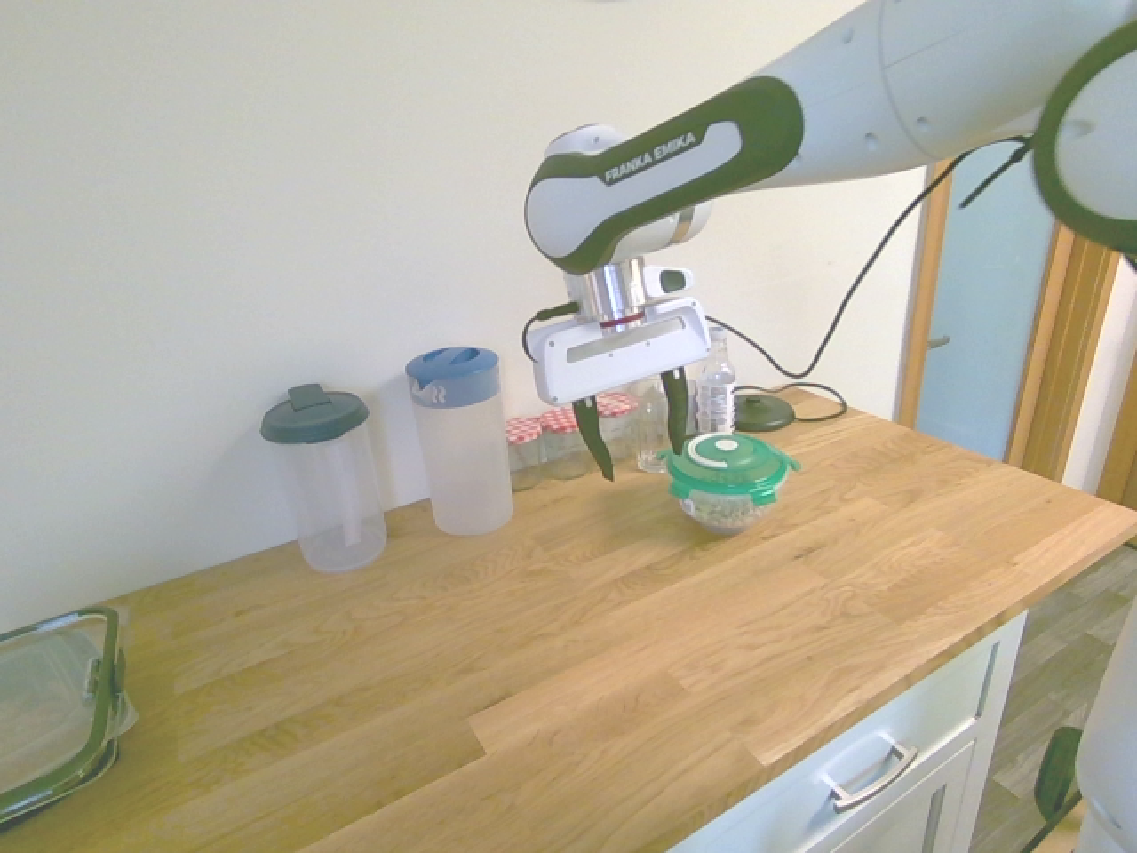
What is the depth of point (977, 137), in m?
0.42
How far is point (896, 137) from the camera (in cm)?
43.3
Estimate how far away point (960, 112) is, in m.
0.41
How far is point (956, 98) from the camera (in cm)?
39.9
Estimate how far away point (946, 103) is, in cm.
40.4
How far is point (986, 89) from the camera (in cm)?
38.9
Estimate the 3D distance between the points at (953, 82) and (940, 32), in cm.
2.7
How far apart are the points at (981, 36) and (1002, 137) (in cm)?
6.1
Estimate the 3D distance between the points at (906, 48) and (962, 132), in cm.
5.9
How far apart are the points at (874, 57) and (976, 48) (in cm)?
5.6
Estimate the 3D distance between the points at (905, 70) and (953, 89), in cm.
2.9
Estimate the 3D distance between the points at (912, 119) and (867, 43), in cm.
5.3
